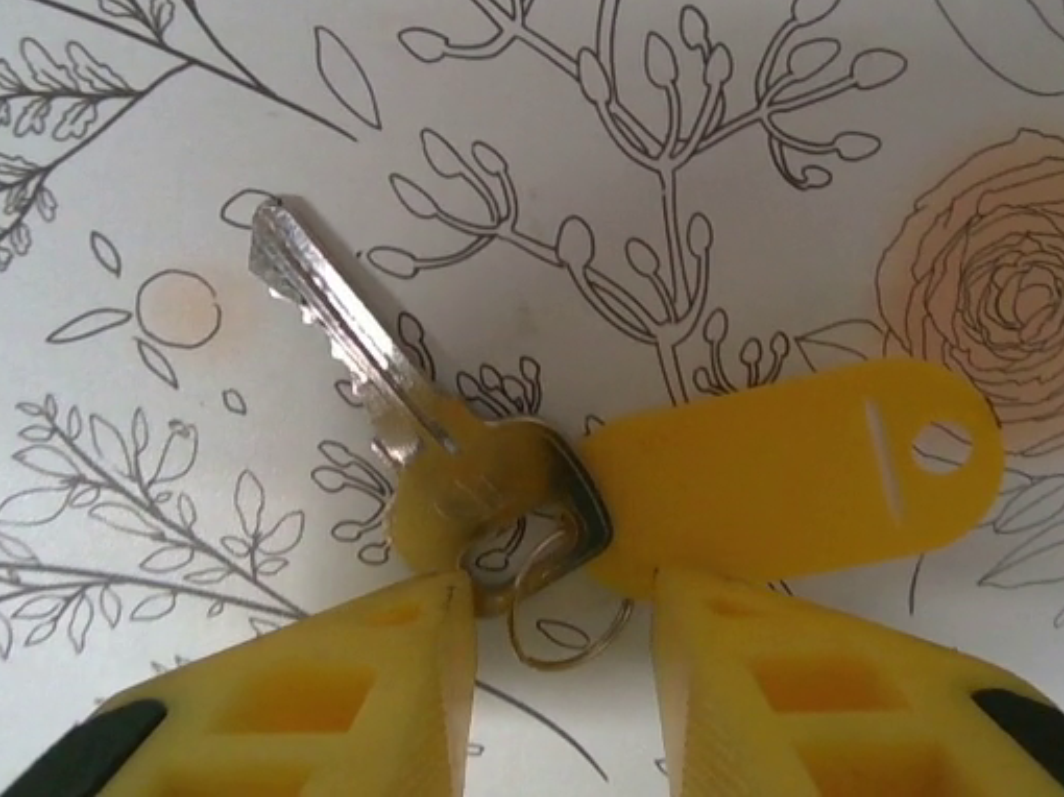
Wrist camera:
left or right: which way does the key near column 472, row 474 go to reach the wallpaper near column 670, row 99?
Right.
Which lateral direction should the yellow tag near column 791, row 478 be displaced in so that it is horizontally centred in the frame, the camera remaining stationary?
Left.
Answer down or up: on screen, which way is the key near column 472, row 474 from the wallpaper near column 670, row 99?
Down.
